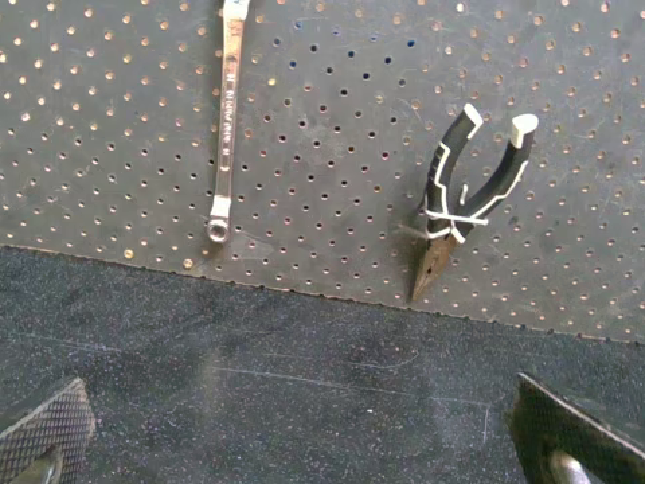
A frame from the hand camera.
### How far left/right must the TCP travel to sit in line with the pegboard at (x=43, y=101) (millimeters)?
Approximately 195 millimeters to the left.

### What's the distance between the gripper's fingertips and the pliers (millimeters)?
Approximately 255 millimeters.

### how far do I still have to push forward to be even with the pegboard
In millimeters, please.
Roughly 266 millimeters.

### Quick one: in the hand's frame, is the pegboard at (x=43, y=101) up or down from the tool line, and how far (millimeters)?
You'd move 26 millimeters up.

